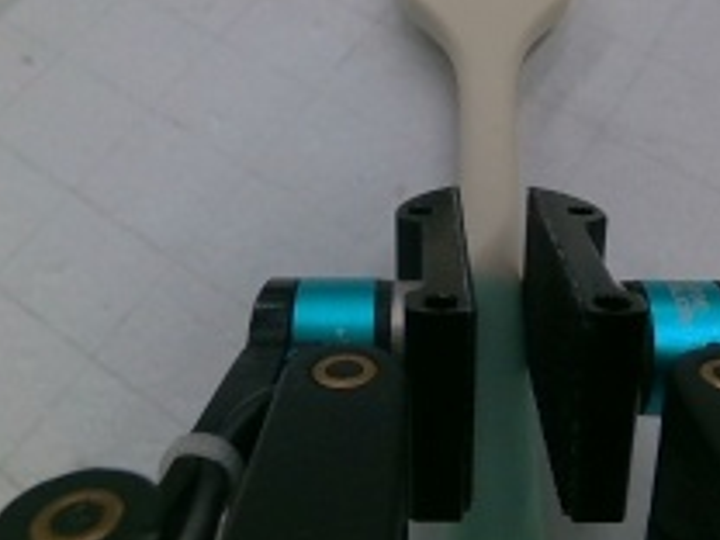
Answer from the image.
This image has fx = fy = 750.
Q1. From where this photo was taken, how far away is the brush at [486, 12] in centimeters? Reply in plain English.
A1. The distance from the camera to the brush at [486, 12] comes out to 12.6 centimetres.

Q2. Depth to point [313, 112], please. I need it in centimeters. Reply in plain English.
A2. Measured from the camera, point [313, 112] is 13.8 centimetres away.

Q3. How far do you reckon point [489, 524] is from point [292, 195] in centimeters? Reply in plain English.
A3. Between point [489, 524] and point [292, 195], the distance is 6.6 centimetres.

Q4. I need to know if point [275, 240] is closer than 5 centimetres to the camera. True or false?
A4. false

